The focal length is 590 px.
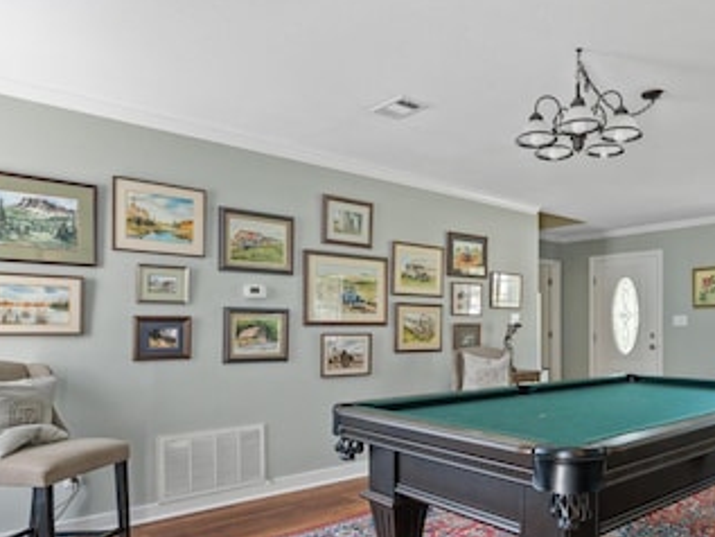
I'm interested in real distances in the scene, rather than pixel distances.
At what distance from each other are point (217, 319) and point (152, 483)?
108 cm

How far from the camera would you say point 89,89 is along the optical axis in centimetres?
368

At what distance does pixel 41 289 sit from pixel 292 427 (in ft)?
5.69

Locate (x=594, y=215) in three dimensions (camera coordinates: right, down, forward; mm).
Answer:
(2694, -603, 6375)

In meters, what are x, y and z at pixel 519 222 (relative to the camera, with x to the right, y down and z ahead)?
(1.70, -0.47, 5.95)

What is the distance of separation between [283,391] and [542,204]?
328 centimetres

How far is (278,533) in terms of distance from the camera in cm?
336

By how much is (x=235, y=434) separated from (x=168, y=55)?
7.61 ft

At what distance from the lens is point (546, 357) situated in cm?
767

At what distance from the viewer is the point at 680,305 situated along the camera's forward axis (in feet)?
20.7

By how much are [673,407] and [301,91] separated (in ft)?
8.31

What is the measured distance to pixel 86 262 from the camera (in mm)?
3777

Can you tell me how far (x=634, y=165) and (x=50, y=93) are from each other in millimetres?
3837

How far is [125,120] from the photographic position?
156 inches

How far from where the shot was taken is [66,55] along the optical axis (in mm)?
3255

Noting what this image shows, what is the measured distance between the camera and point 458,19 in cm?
252

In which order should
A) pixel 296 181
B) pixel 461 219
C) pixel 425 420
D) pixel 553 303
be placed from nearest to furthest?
pixel 425 420, pixel 296 181, pixel 461 219, pixel 553 303

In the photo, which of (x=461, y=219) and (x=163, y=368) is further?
(x=461, y=219)

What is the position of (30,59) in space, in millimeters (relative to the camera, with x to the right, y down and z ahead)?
(-1488, -969, 3342)

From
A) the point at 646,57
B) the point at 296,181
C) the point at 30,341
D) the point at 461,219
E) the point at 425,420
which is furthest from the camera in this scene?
the point at 461,219

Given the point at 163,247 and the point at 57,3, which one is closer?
the point at 57,3

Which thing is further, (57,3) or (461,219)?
(461,219)

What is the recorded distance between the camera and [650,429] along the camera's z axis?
1.78 meters
